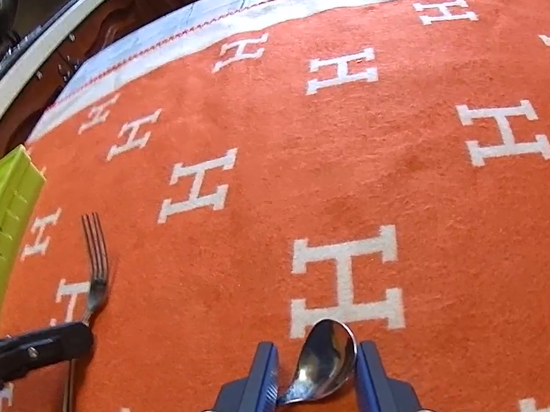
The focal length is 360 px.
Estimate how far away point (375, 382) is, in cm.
9.8
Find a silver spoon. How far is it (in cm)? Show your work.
Pixel: (329, 361)
Endpoints: (307, 402), (344, 324)
Size in the image = √((344 − 307)² + (402 − 324)²) = 86 px
Real size ≈ 3.3 cm
Distance from the camera = focal length × real size ÷ size in the image = 360 × 3.3 ÷ 86 = 13.8 cm
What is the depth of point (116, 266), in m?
0.191
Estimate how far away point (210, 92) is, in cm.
24.5
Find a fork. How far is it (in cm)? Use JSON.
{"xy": [97, 260], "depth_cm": 19.6}
